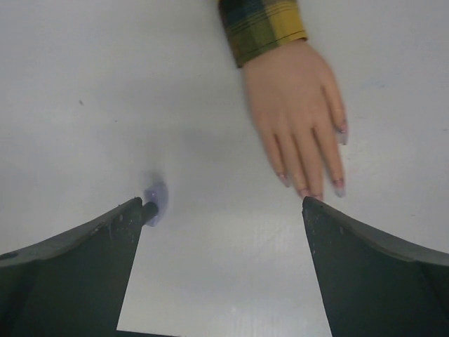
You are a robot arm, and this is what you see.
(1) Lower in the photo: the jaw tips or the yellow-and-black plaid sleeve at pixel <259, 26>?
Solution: The jaw tips
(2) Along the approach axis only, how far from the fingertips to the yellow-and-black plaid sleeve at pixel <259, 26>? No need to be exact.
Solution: 6 in
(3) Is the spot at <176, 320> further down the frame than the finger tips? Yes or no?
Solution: Yes
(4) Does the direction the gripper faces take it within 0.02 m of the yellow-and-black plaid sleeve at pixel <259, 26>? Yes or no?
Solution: No
